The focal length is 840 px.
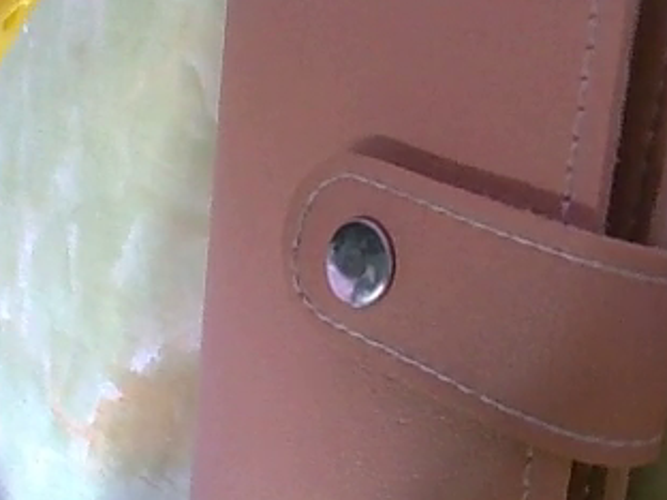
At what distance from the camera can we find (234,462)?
0.12 meters

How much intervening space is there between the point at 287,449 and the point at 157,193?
87mm

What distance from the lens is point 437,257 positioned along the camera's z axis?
85 millimetres

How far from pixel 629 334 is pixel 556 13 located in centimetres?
3.2

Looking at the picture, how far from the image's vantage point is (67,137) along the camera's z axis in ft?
0.73

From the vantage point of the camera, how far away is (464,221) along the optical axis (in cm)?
8.4

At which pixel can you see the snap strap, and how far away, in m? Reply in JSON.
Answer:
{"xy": [507, 327], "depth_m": 0.079}

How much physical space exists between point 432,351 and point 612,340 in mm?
20

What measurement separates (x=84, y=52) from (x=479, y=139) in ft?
0.49

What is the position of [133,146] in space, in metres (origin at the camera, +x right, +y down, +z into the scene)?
(-0.043, -0.023, 0.193)

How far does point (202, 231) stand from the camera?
0.558 ft

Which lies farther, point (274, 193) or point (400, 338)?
point (274, 193)

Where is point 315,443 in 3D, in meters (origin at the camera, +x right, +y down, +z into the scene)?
(-0.002, 0.025, 0.108)

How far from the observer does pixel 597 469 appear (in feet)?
0.27

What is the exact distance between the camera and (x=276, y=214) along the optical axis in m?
0.12

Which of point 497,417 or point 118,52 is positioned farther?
point 118,52

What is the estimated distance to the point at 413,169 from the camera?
0.309 feet

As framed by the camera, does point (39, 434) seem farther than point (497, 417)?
Yes
